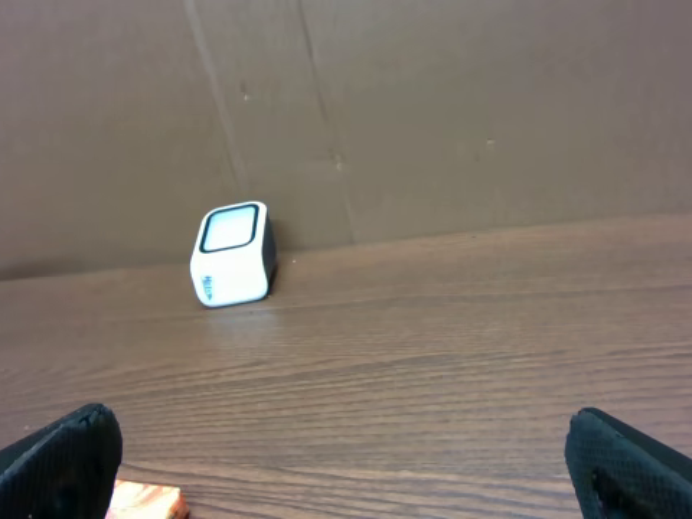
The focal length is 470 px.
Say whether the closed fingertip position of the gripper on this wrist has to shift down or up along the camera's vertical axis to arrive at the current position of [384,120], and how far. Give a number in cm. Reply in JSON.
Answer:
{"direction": "up", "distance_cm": 20.6}

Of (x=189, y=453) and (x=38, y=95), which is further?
(x=38, y=95)

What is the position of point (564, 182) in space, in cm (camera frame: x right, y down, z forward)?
(26.4, -9.3, 56.3)

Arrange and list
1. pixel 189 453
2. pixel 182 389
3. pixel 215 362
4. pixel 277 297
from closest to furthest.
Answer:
pixel 189 453 → pixel 182 389 → pixel 215 362 → pixel 277 297

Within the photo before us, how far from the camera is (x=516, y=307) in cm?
44.1

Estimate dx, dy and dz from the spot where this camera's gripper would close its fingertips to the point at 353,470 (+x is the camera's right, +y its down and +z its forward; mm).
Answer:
(6, 107, 217)

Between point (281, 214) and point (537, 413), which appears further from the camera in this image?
point (281, 214)

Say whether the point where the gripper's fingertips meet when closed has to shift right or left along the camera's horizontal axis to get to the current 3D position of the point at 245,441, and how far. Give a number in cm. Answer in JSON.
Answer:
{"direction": "left", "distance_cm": 7.6}

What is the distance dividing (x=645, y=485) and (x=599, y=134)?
55.0cm

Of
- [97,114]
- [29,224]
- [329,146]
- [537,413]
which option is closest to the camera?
[537,413]

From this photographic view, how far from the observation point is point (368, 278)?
1.823 feet

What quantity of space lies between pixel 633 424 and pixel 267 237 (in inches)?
16.80

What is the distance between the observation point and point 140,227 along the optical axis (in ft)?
2.43

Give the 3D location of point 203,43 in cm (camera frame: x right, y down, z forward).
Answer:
(-17.8, -27.1, 58.4)

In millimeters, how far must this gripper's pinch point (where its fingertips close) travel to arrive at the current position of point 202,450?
307

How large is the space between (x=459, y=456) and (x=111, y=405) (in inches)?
12.56

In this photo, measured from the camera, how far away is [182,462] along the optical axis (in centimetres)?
35.2

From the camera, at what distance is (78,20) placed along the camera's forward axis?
610mm

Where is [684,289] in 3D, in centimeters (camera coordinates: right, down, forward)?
(30.1, 2.6, 41.2)

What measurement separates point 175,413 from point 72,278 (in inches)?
19.64

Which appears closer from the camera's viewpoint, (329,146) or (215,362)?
(215,362)

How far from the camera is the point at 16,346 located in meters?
0.59

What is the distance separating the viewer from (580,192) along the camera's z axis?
56.4cm

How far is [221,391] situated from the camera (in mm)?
418

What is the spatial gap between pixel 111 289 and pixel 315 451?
19.85 inches

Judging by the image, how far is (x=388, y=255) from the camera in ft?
1.98

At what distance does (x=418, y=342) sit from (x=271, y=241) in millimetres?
259
